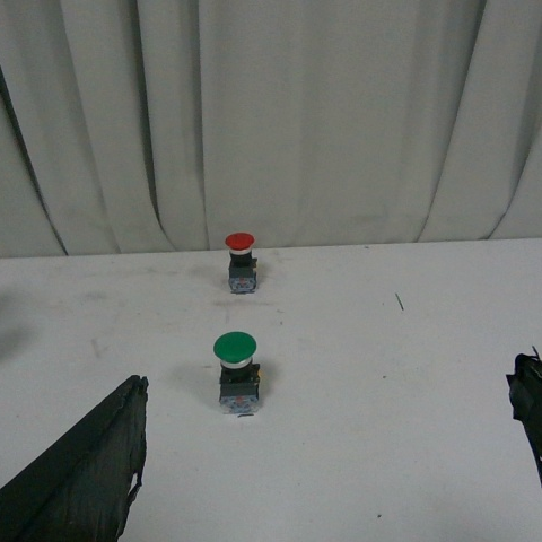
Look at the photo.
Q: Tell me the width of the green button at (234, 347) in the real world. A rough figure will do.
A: 4 cm
